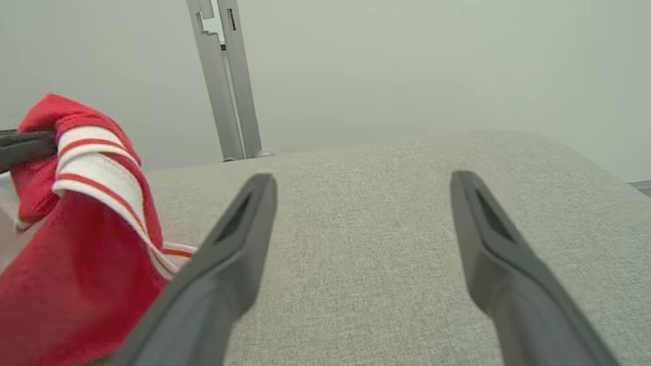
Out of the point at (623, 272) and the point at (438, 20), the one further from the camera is the point at (438, 20).
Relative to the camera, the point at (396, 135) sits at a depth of 838 mm.
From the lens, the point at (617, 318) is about 269 mm away.
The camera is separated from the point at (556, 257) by 319 mm.
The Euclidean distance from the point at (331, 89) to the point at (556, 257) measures 546 mm.
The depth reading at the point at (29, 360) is 251 mm.
